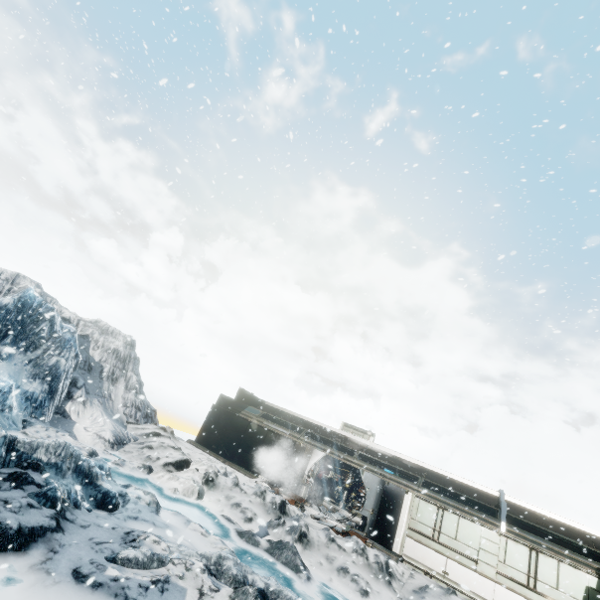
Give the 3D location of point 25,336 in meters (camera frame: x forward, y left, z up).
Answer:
(16.16, 14.14, -1.90)

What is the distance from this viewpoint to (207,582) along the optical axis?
6.88 meters

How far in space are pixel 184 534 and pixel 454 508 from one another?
12720mm

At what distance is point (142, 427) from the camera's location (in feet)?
63.3

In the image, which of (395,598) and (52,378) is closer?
(395,598)

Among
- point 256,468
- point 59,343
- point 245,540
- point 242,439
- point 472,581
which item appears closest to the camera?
point 245,540

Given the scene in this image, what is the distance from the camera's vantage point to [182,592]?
21.1 ft

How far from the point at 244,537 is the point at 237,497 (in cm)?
325

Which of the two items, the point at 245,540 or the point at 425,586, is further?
the point at 425,586

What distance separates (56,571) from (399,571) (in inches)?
530

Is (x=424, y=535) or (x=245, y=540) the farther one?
(x=424, y=535)

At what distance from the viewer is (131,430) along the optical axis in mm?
18655

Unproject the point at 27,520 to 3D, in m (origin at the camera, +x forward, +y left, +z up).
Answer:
(6.14, 5.31, -4.29)

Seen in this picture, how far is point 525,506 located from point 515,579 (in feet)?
14.5

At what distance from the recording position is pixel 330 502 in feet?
76.3

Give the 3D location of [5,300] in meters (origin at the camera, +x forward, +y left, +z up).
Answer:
(16.00, 15.03, -0.06)

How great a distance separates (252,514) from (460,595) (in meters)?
9.39

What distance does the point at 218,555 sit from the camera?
799cm

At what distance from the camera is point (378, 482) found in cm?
1671

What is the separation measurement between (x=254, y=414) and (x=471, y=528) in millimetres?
13684

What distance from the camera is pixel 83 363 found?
19.1 metres

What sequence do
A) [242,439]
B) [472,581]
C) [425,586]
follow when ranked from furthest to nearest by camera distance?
[242,439]
[472,581]
[425,586]

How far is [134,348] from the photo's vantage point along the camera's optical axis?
23.3 m
